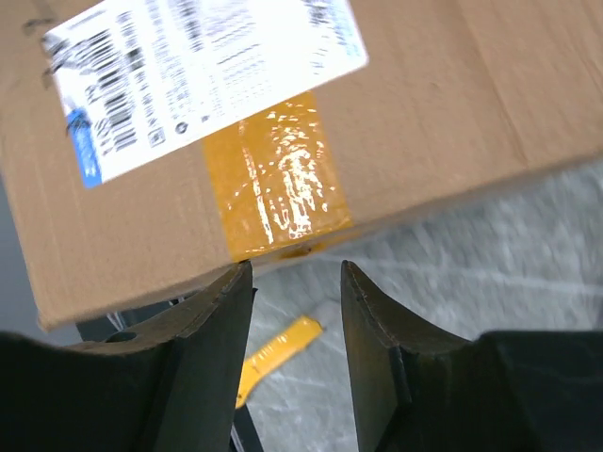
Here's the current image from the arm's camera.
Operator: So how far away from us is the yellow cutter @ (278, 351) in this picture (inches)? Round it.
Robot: roughly 13 in
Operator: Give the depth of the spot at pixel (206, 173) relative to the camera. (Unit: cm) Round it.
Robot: roughly 14 cm
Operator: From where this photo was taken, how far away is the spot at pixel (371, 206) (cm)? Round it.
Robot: roughly 13 cm
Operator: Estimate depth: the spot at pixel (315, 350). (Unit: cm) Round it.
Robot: roughly 34 cm
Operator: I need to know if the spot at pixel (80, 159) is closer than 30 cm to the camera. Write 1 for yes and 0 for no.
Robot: 1
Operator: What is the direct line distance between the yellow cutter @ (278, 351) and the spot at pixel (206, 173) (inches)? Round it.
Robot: roughly 10 in
